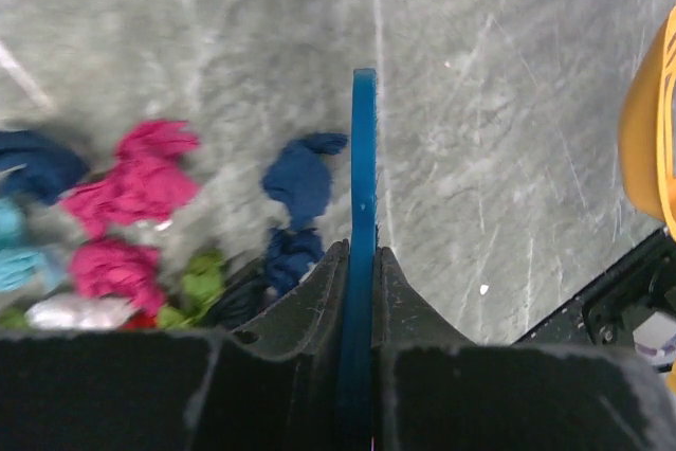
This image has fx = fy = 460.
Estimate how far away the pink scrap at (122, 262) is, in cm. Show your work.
True size ≈ 2.8 cm
Edges: (114, 294), (128, 244)
Size in pixels = sqrt((128 - 114)^2 + (294 - 244)^2) = 52 px
Distance = focal length * true size / size in pixels = 460 * 2.8 / 52 = 24.8 cm
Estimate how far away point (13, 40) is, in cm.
20.8
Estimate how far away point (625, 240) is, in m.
0.433
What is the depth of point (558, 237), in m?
0.393
